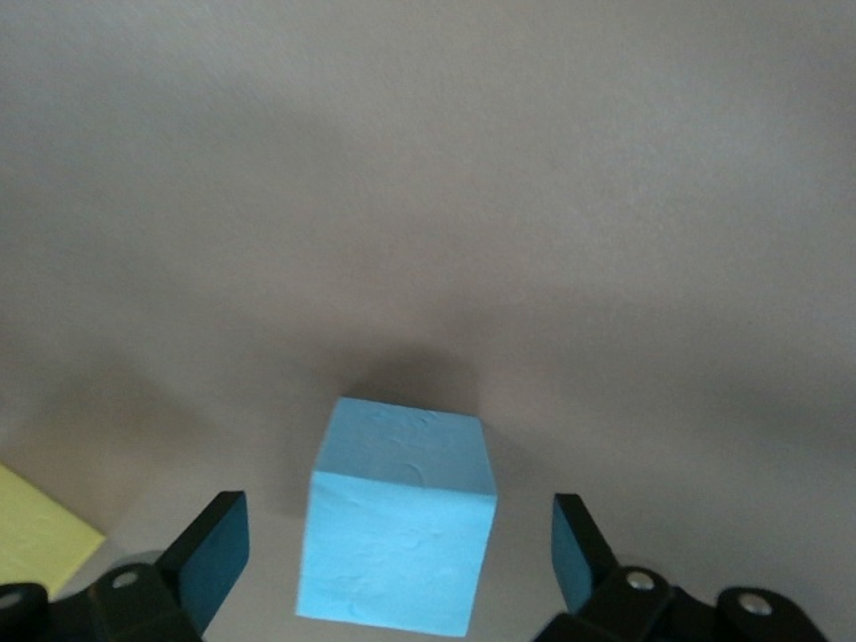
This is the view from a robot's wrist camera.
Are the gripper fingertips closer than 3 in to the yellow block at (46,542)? no
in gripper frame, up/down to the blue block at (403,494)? up: 0.3 in
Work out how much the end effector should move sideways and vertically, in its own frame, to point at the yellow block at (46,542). left: 6.1 in; down: 1.4 in
